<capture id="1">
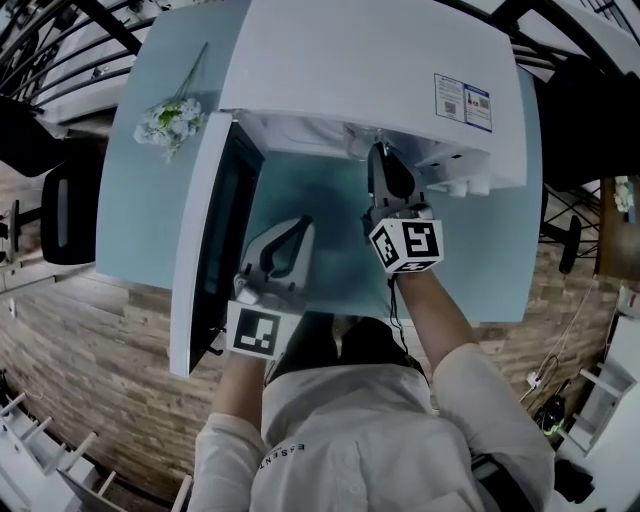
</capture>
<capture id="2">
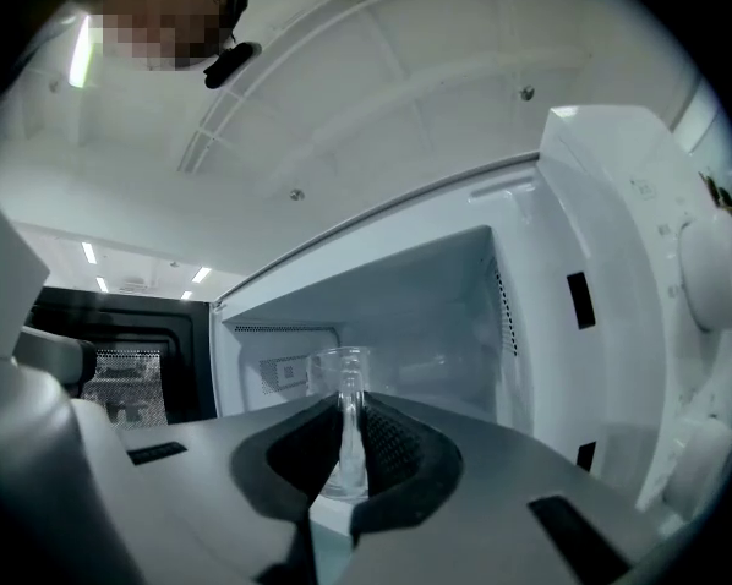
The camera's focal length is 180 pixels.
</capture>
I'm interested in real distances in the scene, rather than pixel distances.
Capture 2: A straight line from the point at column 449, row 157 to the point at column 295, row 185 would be 2.6 m long.
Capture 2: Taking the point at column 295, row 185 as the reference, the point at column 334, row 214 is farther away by 0.9 m.
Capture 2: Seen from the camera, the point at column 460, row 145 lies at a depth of 2.3 m.
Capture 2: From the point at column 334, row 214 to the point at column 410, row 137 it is 2.0 m.
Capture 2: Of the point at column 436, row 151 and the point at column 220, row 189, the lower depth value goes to the point at column 220, row 189.
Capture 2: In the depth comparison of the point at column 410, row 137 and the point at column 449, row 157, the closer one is the point at column 410, row 137.
